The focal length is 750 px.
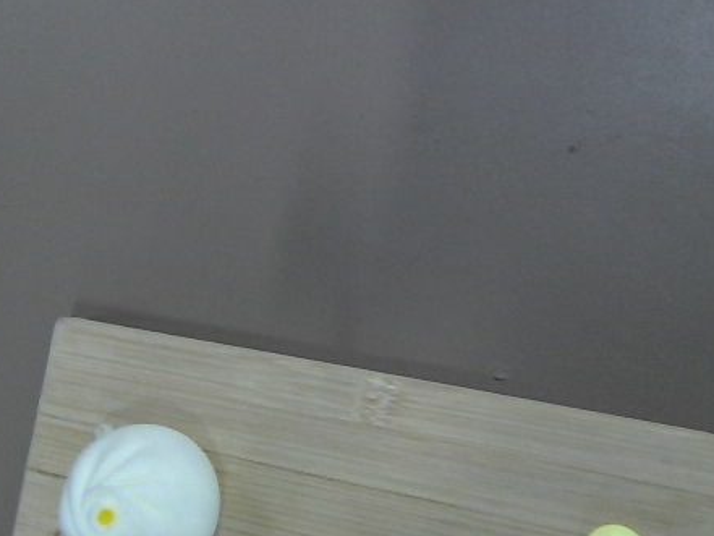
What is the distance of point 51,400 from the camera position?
31.9cm

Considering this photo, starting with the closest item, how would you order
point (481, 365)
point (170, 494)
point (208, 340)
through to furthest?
point (170, 494) < point (481, 365) < point (208, 340)

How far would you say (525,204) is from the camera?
0.297 m

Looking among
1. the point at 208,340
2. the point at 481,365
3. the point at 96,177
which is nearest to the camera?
the point at 481,365

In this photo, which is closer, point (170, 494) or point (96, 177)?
point (170, 494)

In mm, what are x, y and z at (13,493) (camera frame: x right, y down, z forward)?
(-152, 100, 337)

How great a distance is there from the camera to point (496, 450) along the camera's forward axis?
271 mm

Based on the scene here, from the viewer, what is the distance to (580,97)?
0.296m

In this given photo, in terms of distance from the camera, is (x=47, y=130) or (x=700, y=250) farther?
(x=47, y=130)

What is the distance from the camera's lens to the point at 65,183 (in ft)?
1.149

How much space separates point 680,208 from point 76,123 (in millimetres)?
266

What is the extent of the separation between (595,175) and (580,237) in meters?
0.025

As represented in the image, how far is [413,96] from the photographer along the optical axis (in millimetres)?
314

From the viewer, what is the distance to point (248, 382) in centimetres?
29.9

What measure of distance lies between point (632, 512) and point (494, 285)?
97mm

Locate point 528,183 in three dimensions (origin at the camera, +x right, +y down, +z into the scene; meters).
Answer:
(0.069, -0.034, 0.298)

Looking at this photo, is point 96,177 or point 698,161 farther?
point 96,177

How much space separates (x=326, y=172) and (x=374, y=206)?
26 millimetres

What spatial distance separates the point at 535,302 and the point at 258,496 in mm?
132

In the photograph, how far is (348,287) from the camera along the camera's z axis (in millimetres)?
311

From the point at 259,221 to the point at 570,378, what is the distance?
145mm

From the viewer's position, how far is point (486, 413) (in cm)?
27.4

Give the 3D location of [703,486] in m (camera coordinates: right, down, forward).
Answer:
(0.120, 0.076, 0.253)
